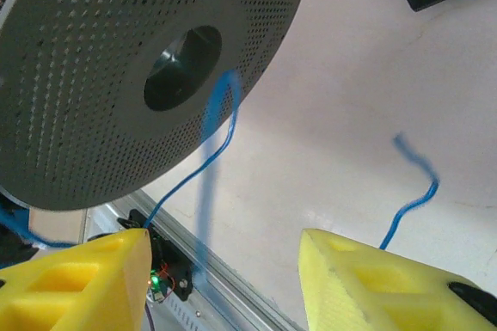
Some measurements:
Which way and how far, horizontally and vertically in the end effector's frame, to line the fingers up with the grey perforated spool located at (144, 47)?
Left: 3.3 cm, then up: 3.8 cm.

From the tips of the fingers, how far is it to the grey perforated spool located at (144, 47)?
8.4 cm.

